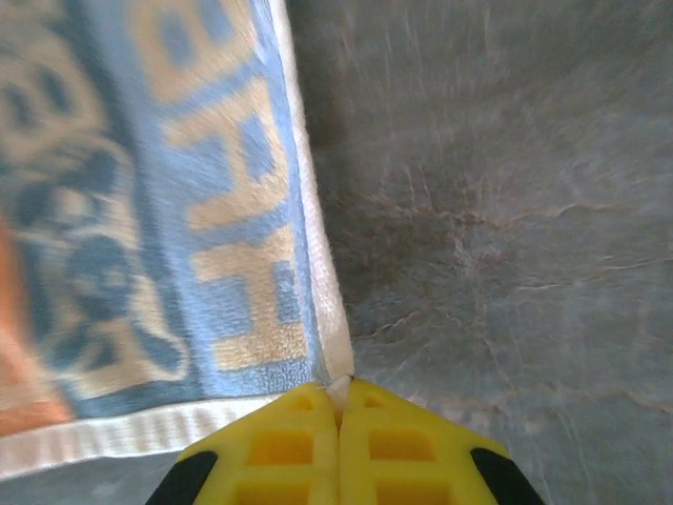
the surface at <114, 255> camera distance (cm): 13.3
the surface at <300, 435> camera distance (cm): 7.1
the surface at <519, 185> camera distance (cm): 11.0
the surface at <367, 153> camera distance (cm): 11.7
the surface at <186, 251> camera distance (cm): 12.9
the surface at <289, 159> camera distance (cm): 11.8
